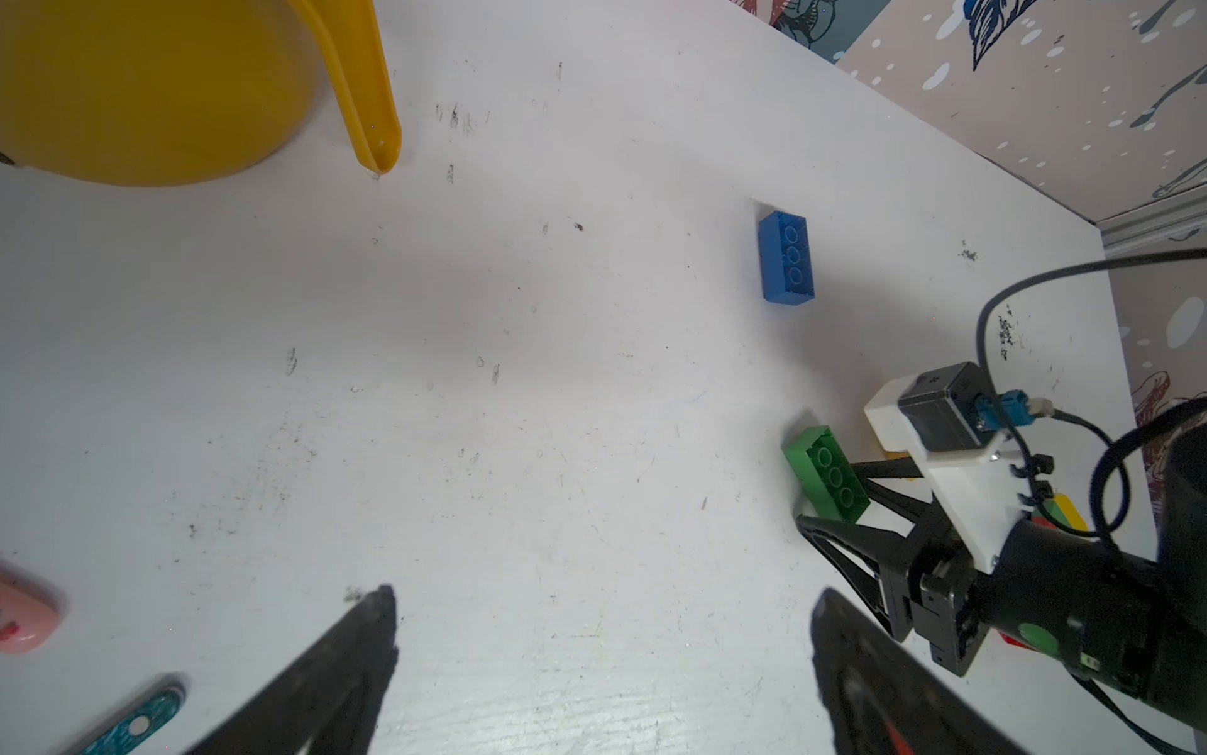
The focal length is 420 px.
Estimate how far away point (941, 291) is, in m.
0.436
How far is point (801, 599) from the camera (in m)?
0.300
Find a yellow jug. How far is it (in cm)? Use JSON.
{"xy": [149, 92], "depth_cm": 14.9}
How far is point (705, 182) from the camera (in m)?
0.336
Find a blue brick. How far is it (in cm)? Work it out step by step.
Location: (788, 259)
Edges: (779, 211), (789, 305)
Size in the image = √((789 - 779)² + (305 - 211)²) = 95 px
True size ≈ 7.1 cm
Distance from the camera = focal length · true size / size in the image = 420 · 7.1 / 95 = 31.4 cm
